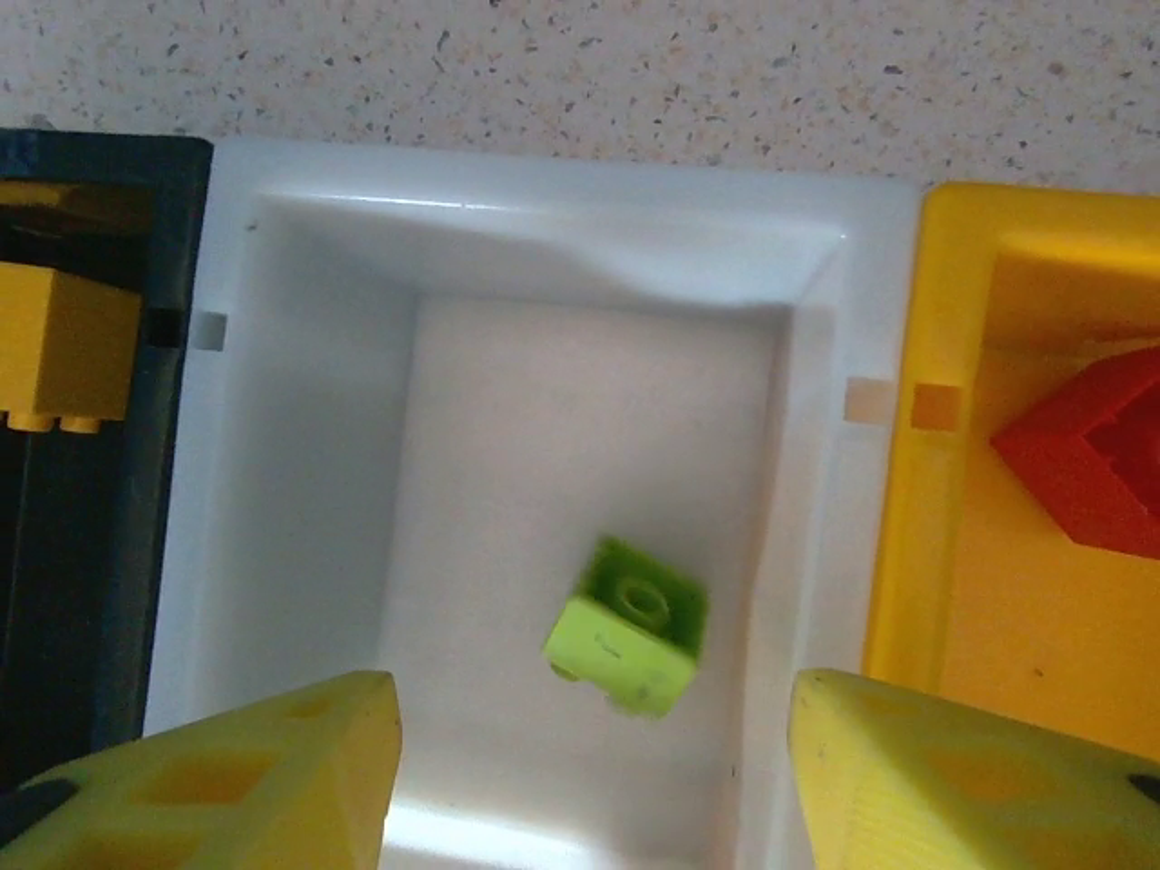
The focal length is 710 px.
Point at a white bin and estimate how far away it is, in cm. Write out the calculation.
Pixel: (544, 182)
Edge pixels: (172, 475), (874, 551)
Span in pixels = √((874 − 172)² + (551 − 475)²) = 706 px
Real span ≈ 12.0 cm
Distance = focal length × real span ÷ span in pixels = 710 × 12.0 ÷ 706 = 12.1 cm
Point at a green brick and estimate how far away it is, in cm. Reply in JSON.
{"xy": [628, 626], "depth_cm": 15.7}
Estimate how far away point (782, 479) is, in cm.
15.5
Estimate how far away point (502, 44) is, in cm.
19.9
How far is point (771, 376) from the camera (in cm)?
18.6
